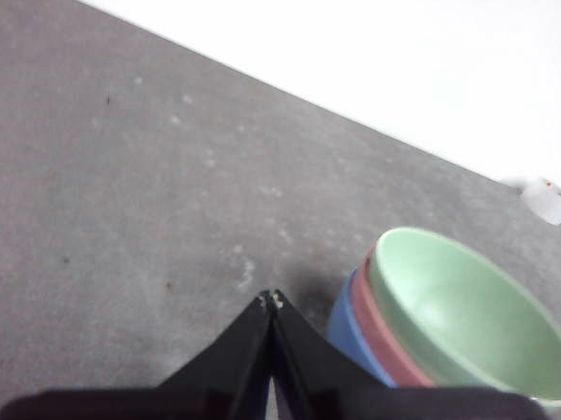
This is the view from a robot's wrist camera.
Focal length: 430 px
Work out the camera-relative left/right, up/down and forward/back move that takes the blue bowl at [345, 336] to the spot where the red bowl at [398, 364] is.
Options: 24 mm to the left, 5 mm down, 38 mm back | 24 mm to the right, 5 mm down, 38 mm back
24 mm to the right, 5 mm down, 38 mm back
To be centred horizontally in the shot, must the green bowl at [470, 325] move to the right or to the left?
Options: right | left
left
